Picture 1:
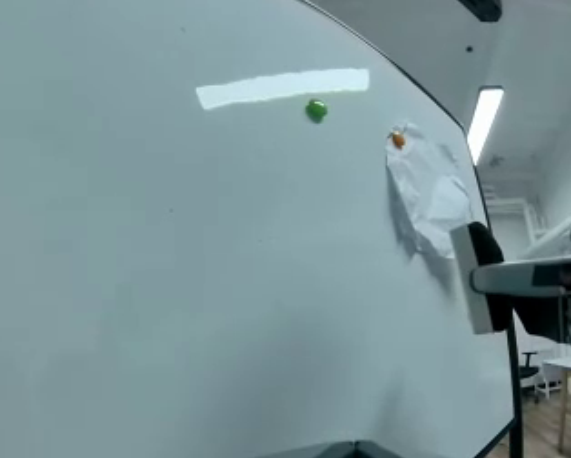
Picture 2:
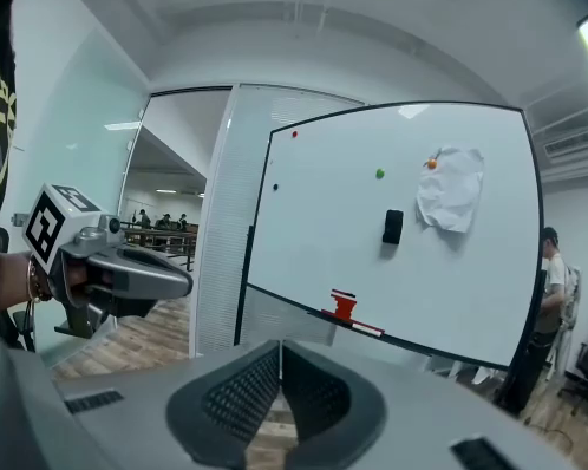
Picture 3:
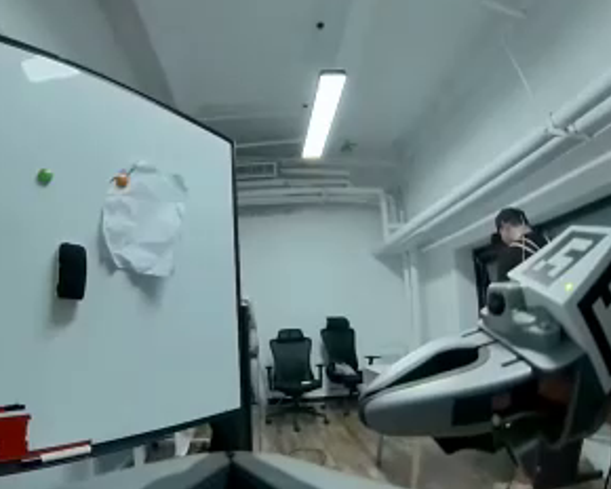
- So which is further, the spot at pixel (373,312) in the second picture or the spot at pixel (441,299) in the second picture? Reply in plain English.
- The spot at pixel (373,312) in the second picture is deeper.
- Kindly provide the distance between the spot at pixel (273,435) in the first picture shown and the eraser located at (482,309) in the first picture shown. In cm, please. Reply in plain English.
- Just about 21.8 cm.
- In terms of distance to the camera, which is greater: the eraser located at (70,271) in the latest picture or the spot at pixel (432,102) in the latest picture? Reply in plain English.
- The spot at pixel (432,102) in the latest picture is further away.
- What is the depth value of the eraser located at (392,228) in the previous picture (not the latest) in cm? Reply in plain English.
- 55.0 cm from the camera.
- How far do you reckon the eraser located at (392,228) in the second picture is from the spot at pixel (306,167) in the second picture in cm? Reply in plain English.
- 47.5 cm or so.
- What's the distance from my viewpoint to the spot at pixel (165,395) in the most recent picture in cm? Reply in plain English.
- About 60.3 cm.
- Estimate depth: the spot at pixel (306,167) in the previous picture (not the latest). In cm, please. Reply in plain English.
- 81.7 cm.
